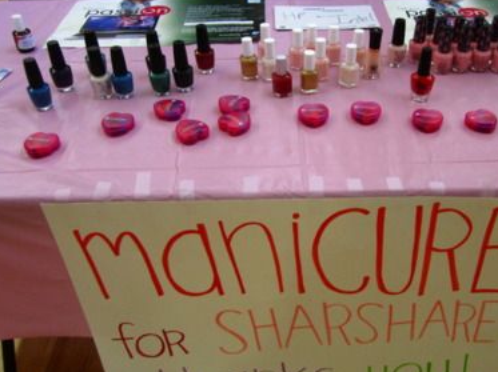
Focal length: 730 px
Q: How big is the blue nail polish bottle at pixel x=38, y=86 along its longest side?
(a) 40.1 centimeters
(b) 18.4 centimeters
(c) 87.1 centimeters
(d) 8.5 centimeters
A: d
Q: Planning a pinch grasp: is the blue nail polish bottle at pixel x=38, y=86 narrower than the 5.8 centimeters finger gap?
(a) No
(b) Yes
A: b
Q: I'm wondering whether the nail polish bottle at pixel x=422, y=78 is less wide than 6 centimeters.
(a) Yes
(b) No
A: a
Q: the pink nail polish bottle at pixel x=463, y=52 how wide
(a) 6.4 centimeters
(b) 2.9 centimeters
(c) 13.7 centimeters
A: b
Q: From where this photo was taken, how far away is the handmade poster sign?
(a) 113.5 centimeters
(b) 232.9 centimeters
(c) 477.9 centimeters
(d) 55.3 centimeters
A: a
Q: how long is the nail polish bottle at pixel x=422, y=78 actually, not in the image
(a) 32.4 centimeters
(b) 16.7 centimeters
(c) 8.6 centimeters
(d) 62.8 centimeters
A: c
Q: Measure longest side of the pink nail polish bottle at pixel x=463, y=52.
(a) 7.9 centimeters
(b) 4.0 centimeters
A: a
